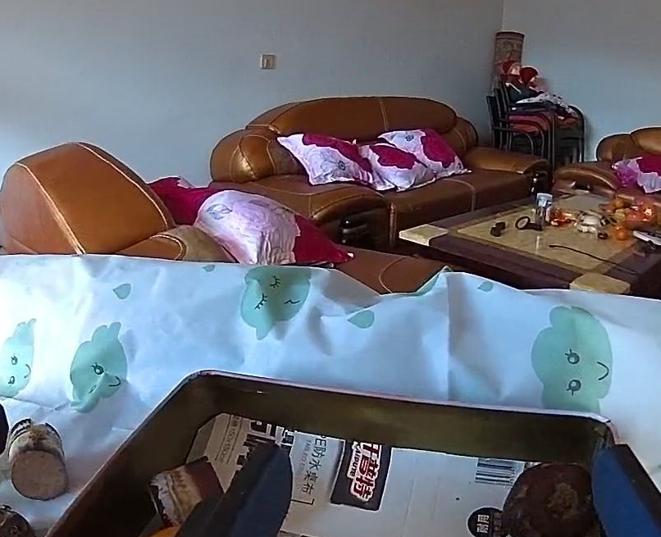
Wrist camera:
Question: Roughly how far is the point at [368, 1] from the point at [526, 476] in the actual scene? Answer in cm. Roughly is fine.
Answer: Best guess: 352 centimetres.

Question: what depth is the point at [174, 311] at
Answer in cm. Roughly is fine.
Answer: It's 30 centimetres away.

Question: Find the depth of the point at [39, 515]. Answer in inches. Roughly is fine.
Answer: The point at [39, 515] sits about 8 inches away.

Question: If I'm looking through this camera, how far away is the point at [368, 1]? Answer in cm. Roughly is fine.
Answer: Roughly 312 centimetres.

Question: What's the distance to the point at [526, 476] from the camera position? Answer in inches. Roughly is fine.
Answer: Close to 7 inches.

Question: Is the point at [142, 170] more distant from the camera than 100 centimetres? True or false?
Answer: true

